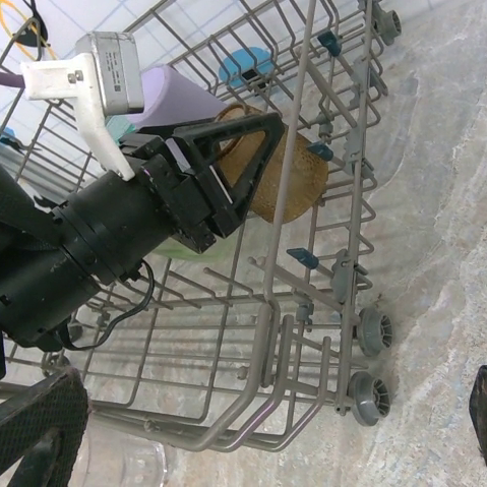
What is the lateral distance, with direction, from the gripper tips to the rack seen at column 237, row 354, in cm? 3.6 cm left
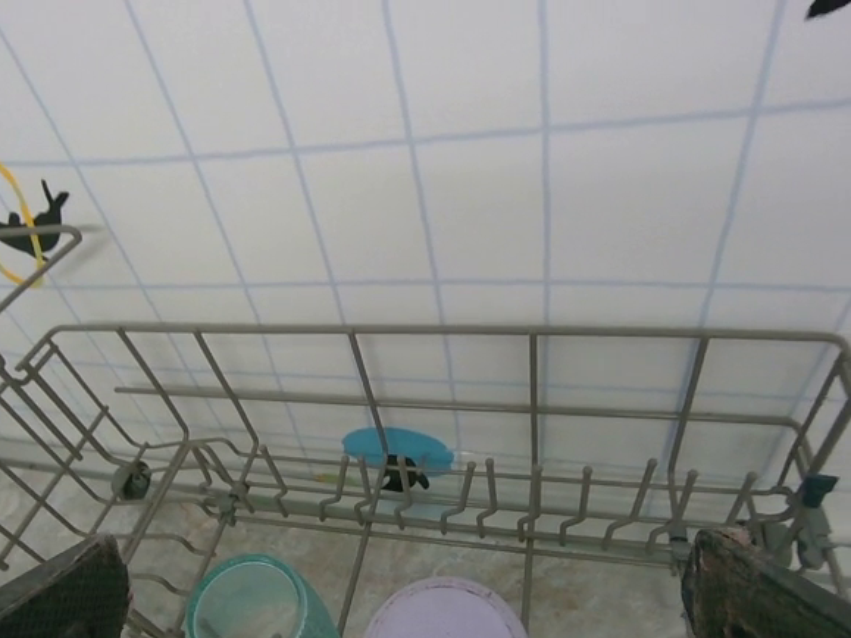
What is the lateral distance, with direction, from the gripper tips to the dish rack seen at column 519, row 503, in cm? 8.8 cm right
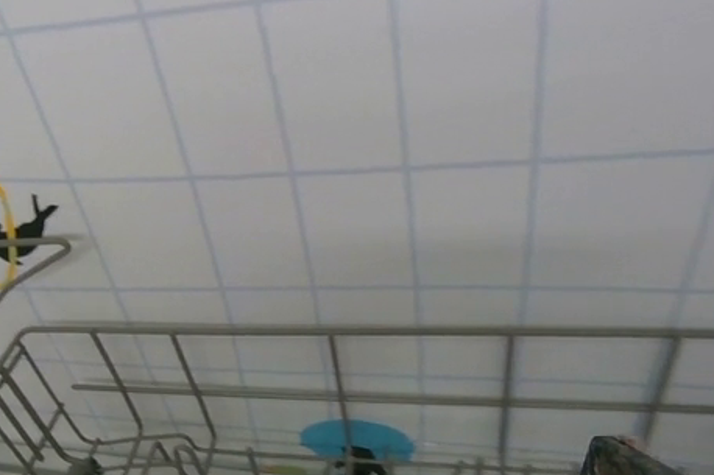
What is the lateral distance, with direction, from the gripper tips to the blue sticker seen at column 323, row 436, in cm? 3.7 cm right
